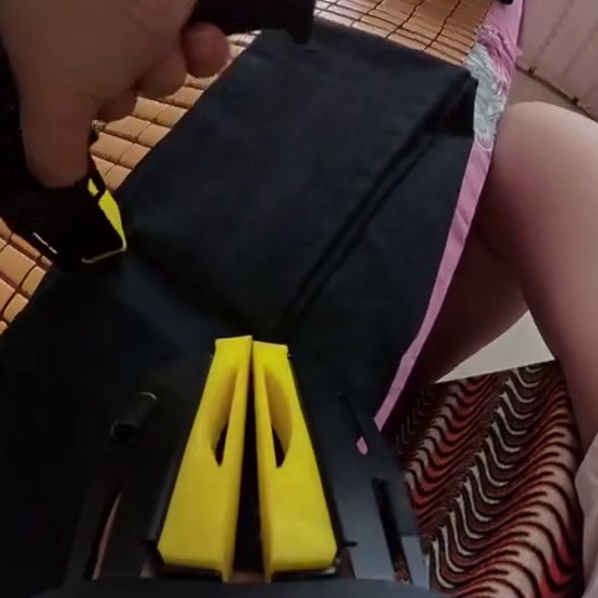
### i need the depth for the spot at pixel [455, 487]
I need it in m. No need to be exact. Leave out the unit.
0.28

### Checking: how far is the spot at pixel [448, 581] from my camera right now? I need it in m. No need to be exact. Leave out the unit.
0.20

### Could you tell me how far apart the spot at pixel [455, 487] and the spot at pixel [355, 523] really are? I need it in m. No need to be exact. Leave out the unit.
0.29

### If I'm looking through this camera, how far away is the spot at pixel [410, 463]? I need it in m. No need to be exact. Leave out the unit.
0.38

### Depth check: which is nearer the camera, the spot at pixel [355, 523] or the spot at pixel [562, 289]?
spot at pixel [355, 523]

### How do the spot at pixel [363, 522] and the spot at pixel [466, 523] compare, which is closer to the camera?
spot at pixel [363, 522]

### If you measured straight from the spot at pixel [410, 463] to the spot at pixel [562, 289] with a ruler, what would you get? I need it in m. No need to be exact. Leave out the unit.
0.26

